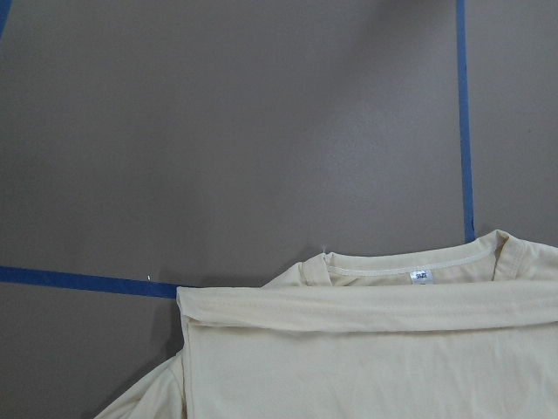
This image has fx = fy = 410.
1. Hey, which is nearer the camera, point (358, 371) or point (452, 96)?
point (358, 371)
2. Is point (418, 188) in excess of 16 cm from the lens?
Yes.
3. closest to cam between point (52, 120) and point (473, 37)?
point (52, 120)
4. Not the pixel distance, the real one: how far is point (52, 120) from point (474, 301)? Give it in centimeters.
35.8
